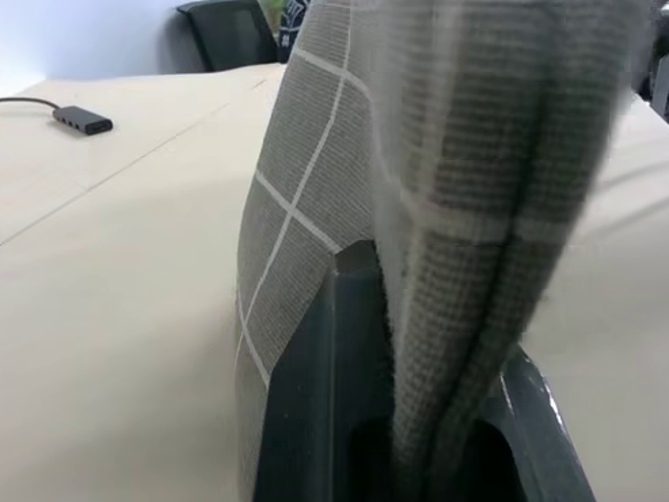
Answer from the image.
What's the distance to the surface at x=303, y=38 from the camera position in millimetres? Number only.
132
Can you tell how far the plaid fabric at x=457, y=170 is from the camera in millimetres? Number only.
58
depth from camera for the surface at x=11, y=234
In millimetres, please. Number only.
324
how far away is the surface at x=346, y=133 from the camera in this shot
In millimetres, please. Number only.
105
